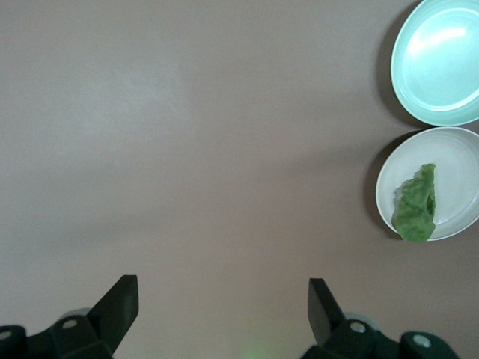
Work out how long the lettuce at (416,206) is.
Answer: Around 11.1 centimetres long.
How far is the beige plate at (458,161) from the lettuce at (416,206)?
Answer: About 10.7 centimetres.
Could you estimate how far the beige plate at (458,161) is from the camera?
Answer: Looks like 48.2 centimetres.
